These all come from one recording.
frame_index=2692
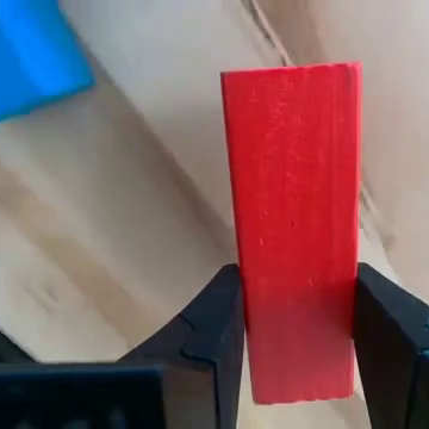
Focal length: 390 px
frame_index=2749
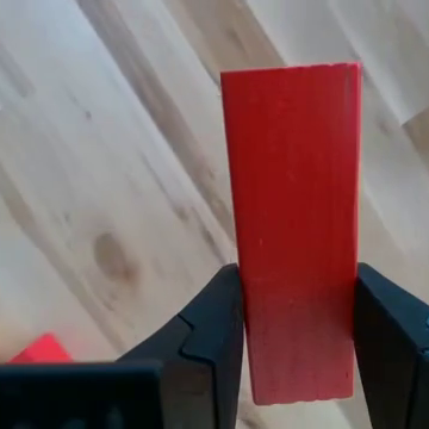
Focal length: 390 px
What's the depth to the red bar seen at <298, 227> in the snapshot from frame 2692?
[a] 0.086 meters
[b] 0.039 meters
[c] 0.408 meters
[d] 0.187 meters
[a] 0.086 meters

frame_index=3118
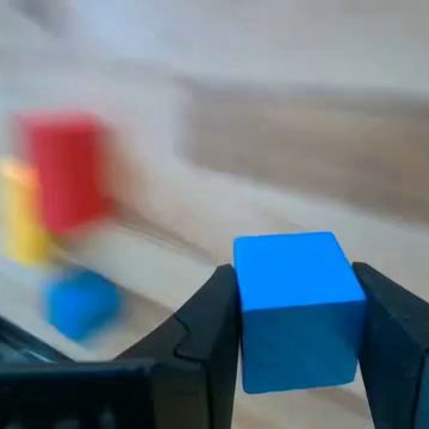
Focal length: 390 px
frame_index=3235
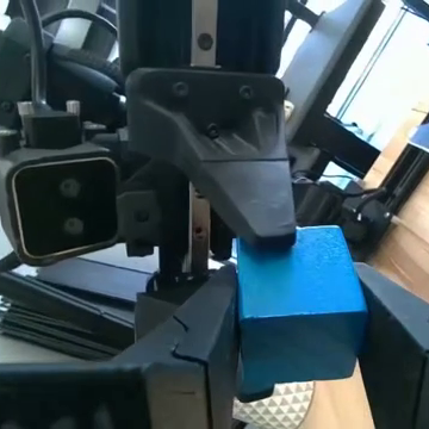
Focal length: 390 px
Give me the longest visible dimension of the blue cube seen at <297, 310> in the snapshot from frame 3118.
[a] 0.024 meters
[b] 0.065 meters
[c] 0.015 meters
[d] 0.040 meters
[d] 0.040 meters

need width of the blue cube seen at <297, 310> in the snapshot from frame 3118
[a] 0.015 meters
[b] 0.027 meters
[b] 0.027 meters

